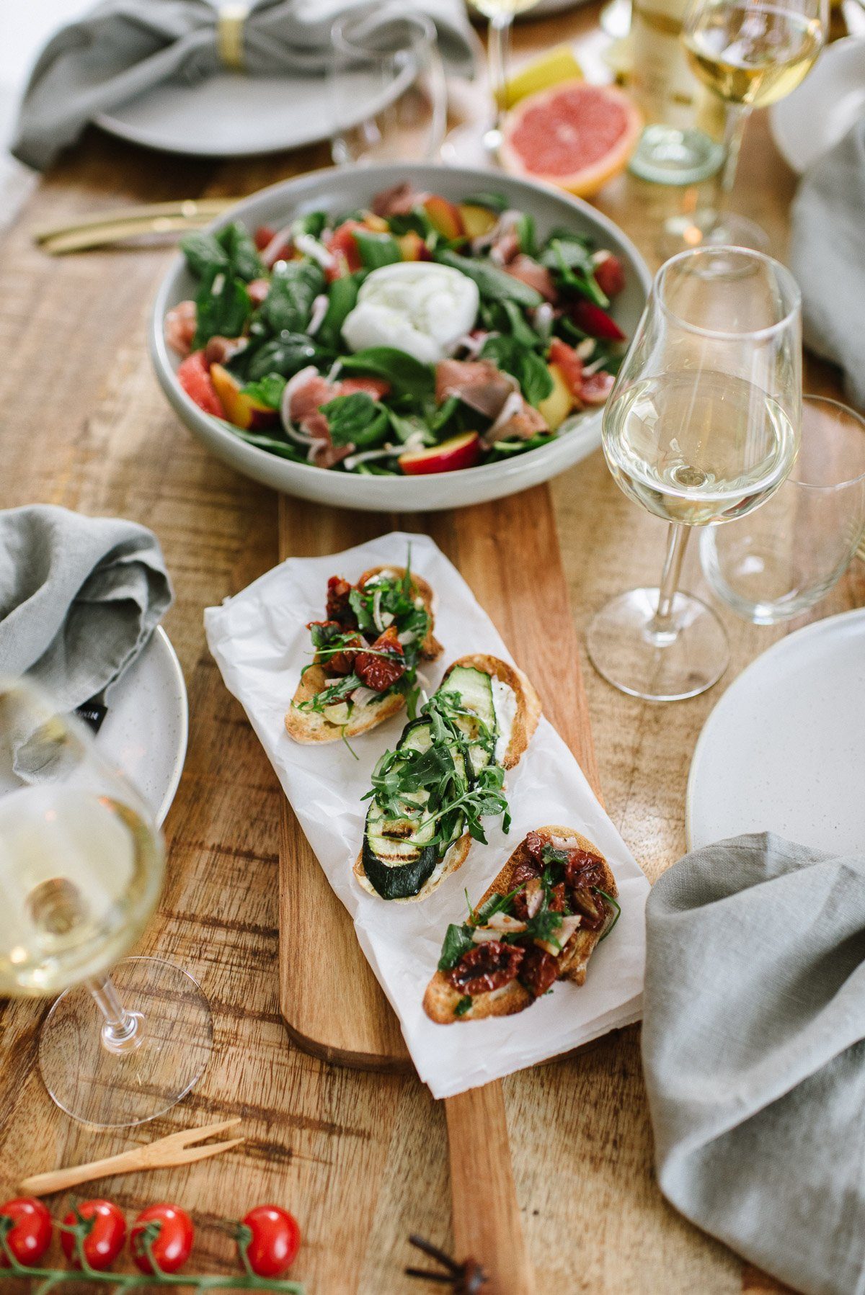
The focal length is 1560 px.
<question>How much is the width of the wine glass with white wine at pixel [697, 446]? (in cm)</question>
<answer>approximately 8.7 centimeters</answer>
<question>How long do you think the gray ceramic bowl at pixel [427, 486] is? (in cm)</question>
<answer>approximately 27.0 centimeters</answer>
<question>How long is the wine glass with white wine at pixel [697, 446] please? (in cm)</question>
<answer>approximately 20.9 centimeters</answer>
<question>What's the camera's distance to the wine glass with white wine at pixel [697, 446]? (in cm)</question>
<answer>approximately 71.3 centimeters</answer>
<question>Now find how far the toasted baguette slice at pixel [507, 762] is from the white parchment paper at pixel [337, 820]. (in cm)</question>
<answer>approximately 8.4 centimeters</answer>
